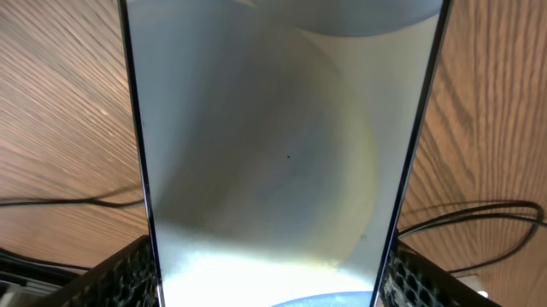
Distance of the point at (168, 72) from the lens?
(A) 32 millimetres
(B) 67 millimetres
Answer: B
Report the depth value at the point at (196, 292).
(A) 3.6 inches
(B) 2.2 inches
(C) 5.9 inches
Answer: A
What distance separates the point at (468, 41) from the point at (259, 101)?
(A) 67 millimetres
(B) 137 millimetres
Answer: B
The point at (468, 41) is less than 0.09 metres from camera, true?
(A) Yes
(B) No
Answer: B
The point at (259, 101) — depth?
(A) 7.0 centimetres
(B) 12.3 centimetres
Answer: A
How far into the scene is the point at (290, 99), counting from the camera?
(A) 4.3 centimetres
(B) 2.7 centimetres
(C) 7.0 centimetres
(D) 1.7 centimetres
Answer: C
